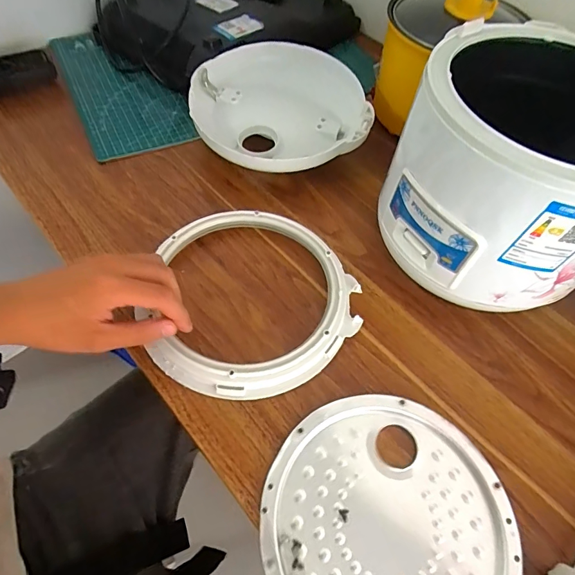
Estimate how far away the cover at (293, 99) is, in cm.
48.7
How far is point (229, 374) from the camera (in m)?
0.368
